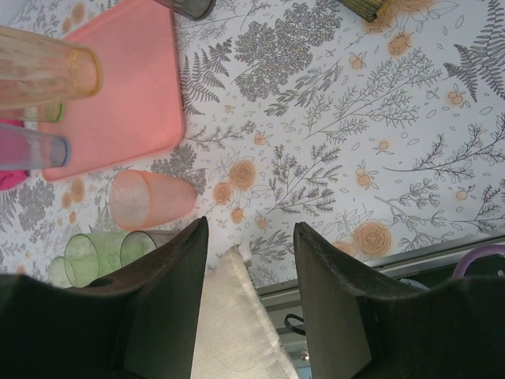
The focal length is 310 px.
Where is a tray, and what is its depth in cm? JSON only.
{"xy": [134, 118], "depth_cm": 51.3}
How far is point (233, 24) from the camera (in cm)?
42.6
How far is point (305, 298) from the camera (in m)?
0.115
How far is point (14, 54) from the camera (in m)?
0.281
